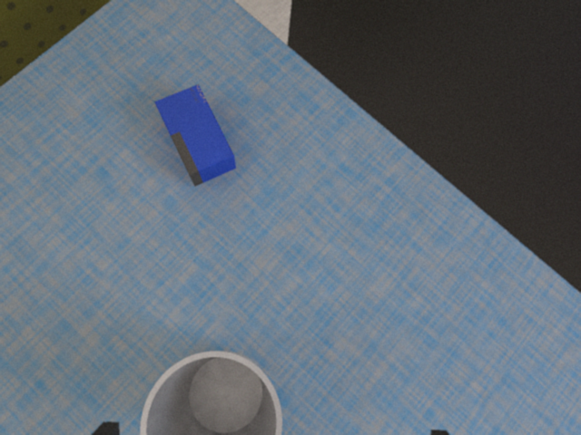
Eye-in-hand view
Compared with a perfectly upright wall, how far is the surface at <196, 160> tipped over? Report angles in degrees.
90°

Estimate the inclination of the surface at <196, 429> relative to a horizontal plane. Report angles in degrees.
86°

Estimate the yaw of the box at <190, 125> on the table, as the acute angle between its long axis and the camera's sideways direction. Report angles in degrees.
63°

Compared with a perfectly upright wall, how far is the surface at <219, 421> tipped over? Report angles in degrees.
90°

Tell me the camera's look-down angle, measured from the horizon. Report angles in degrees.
76°

